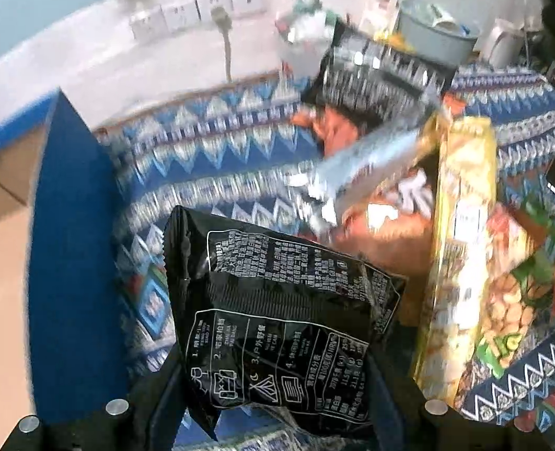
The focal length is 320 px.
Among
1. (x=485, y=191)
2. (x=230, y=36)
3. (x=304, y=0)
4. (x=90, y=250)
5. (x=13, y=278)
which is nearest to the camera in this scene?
(x=485, y=191)

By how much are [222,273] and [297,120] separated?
0.249 m

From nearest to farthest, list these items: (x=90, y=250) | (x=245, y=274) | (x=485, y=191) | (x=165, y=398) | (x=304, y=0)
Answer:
(x=165, y=398)
(x=245, y=274)
(x=485, y=191)
(x=90, y=250)
(x=304, y=0)

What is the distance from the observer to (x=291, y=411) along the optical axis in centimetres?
8.8

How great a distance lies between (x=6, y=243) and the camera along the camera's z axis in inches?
10.94

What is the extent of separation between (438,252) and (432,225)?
0.022 meters

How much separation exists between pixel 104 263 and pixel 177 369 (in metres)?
0.176

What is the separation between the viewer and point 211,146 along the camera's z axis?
11.96 inches

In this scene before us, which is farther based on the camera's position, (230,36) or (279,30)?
(230,36)

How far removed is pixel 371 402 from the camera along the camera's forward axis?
3.43 inches

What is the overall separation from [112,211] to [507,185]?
0.412 metres

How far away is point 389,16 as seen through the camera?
27.26 inches

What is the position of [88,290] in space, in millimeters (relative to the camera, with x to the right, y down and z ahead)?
(-129, 41, 188)

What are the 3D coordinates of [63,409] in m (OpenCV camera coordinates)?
(-0.109, 0.089, 0.114)

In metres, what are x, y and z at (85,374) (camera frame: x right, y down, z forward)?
(-0.114, 0.085, 0.149)

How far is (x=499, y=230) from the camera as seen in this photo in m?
0.178

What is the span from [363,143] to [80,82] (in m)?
0.854

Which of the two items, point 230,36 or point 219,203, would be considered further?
point 230,36

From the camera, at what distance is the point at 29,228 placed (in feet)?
0.453

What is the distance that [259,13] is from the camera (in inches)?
28.30

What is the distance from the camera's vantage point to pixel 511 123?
0.330m

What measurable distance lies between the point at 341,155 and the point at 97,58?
805 mm

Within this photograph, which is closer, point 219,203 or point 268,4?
point 219,203
